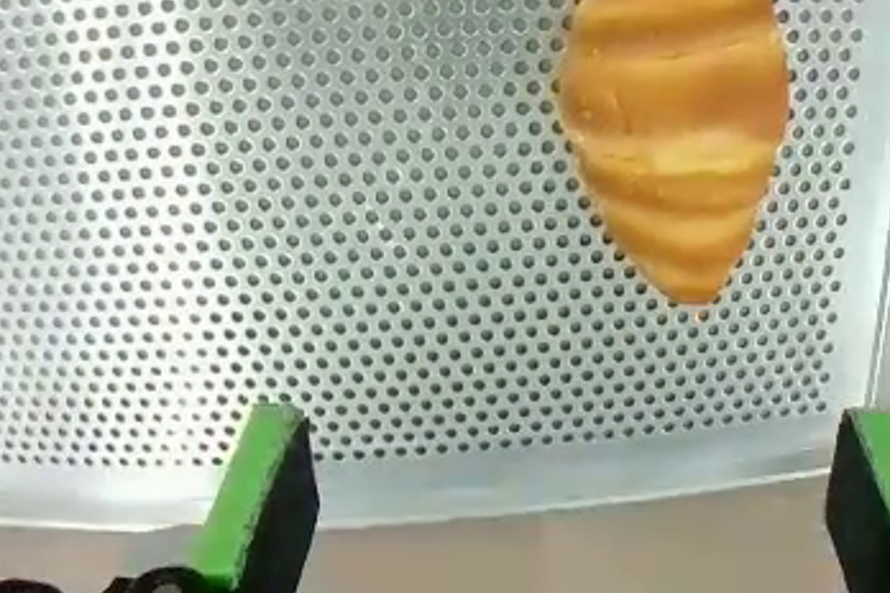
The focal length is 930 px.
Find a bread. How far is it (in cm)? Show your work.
Position in the image: (676, 52)
Edges: (558, 76), (786, 76)
Size in pixels = 786 - 558 = 228 px
Actual size ≈ 6.9 cm
Depth = focal length · actual size / size in pixels = 930 · 6.9 / 228 = 28.1 cm
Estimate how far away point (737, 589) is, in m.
0.396
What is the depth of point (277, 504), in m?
0.115
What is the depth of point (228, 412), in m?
0.326
